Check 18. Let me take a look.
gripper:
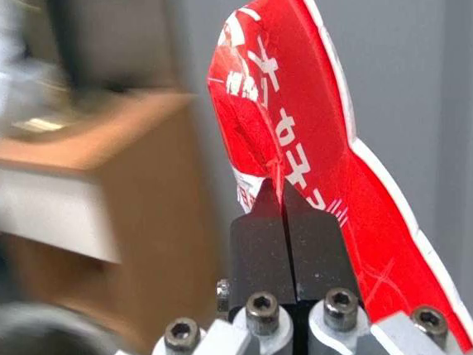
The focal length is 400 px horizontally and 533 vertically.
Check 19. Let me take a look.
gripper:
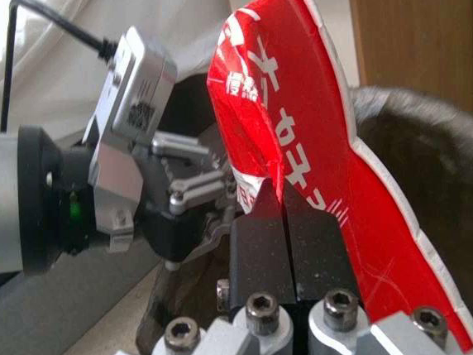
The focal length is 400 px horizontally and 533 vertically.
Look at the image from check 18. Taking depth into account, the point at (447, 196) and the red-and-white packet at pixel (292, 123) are 0.626 metres apart.
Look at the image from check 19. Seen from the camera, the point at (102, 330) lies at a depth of 0.853 metres.
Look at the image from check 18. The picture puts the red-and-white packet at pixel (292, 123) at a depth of 0.158 metres.
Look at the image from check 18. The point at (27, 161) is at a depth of 0.768 metres.
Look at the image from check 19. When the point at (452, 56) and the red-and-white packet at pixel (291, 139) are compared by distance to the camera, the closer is the red-and-white packet at pixel (291, 139).
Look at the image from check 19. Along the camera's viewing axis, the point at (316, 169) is 0.161 metres out.
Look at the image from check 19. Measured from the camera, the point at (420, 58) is 0.745 metres away.
